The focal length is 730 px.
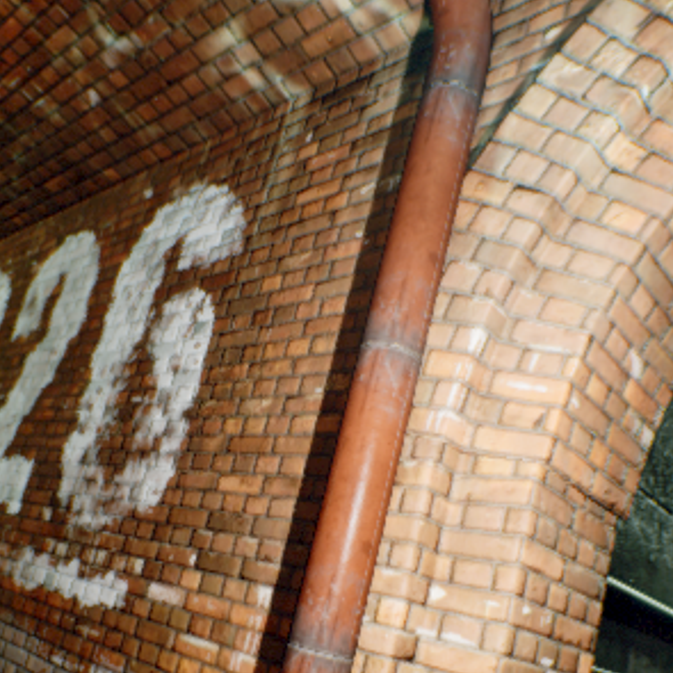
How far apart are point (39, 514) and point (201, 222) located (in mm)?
2009

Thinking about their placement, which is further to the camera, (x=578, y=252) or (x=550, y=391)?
(x=578, y=252)

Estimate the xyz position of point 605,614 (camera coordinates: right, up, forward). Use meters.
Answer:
(1.59, -1.65, 4.17)

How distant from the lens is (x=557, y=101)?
2.73 meters

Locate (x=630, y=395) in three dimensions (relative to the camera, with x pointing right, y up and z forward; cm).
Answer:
(104, -23, 267)

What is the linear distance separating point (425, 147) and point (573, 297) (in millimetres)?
736

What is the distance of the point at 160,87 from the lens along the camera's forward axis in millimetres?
4530

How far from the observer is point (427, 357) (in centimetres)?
259

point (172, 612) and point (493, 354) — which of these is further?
point (172, 612)

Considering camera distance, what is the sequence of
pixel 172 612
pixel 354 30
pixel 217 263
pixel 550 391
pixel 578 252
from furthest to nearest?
pixel 217 263 → pixel 354 30 → pixel 172 612 → pixel 578 252 → pixel 550 391

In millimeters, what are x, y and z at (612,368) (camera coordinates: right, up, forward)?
(928, -127, 2556)

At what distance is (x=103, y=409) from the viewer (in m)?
4.26

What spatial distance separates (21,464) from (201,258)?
1925 millimetres

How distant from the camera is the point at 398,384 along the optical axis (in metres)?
2.39

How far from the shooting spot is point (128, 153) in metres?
5.13

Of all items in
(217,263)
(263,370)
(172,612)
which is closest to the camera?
(172,612)

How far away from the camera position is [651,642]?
4656 millimetres

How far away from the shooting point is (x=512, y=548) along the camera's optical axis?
2.25m

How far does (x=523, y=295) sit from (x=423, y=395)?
0.49m

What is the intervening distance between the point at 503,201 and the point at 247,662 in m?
1.94

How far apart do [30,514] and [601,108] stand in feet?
12.3

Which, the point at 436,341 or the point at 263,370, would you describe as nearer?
the point at 436,341

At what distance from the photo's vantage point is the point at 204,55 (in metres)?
4.22
